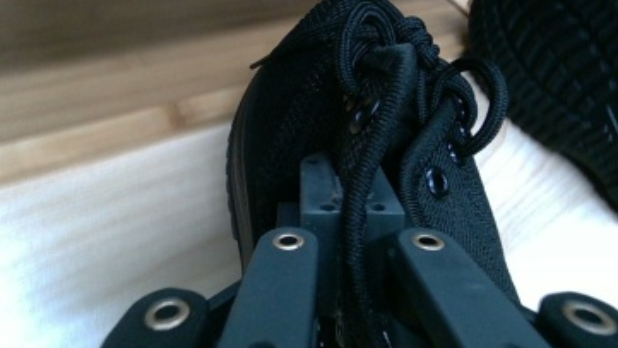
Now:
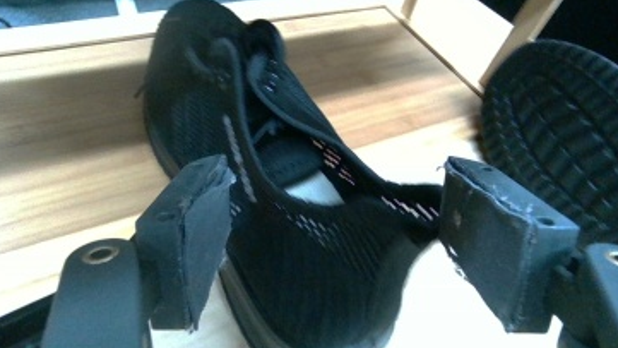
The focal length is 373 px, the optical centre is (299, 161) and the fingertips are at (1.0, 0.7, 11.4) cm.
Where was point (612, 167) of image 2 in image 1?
[597, 63]
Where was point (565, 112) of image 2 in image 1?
[553, 13]
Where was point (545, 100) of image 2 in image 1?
[532, 3]
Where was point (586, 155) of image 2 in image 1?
[572, 54]
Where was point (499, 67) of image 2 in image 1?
out of view
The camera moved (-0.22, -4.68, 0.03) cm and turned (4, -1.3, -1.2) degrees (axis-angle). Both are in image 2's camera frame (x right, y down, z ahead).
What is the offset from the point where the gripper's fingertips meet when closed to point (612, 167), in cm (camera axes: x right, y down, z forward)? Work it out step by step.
Match in image 1: (597, 63)
Lens distortion: small
Without the rotation = (597, 63) rotated by (-4, 1.3, 1.2) degrees = (608, 95)
Shift in y = 95 - 167 = -72 px
Pixels from centre = 95 - 161 = -66 px
Depth = (focal length · move down - pixels from centre · move ahead) / shift = (373 · (-4.68) - (-66) · 0.03) / (-72) = (-1745.64 - (-1.98)) / (-72) = -1743.66 / (-72) = 24.2 cm
Right of the camera ≈ 20.5 cm
Down from the camera ≈ 0.4 cm
From the fingertips = (right, down, depth) - fingertips = (20.5, 0.4, 24.2) - (1.0, 0.7, 11.4) = (19.5, -0.3, 12.8) cm
Between the fingers? no
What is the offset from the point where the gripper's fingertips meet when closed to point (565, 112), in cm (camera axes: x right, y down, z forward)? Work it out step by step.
Match in image 1: (553, 13)
Lens distortion: small
Without the rotation = (553, 13) rotated by (-4, 1.3, 1.2) degrees = (562, 46)
Shift in y = 46 - 112 = -66 px
Pixels from centre = 46 - 161 = -115 px
Depth = (focal length · move down - pixels from centre · move ahead) / shift = (373 · (-4.68) - (-115) · 0.03) / (-66) = (-1745.64 - (-3.45)) / (-66) = -1742.19 / (-66) = 26.4 cm
Right of the camera ≈ 19.0 cm
Down from the camera ≈ -3.5 cm
From the fingertips = (right, down, depth) - fingertips = (19.0, -3.5, 26.4) - (1.0, 0.7, 11.4) = (18.0, -4.2, 15.0) cm
Between the fingers? no
